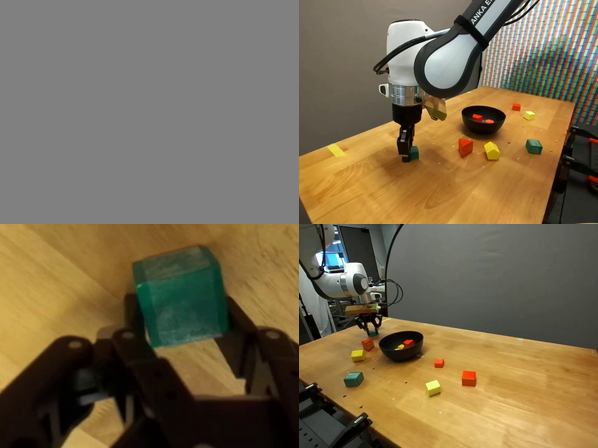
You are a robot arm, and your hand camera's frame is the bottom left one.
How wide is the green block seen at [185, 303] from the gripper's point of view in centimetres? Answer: 3.5
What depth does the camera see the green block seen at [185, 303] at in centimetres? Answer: 14.0
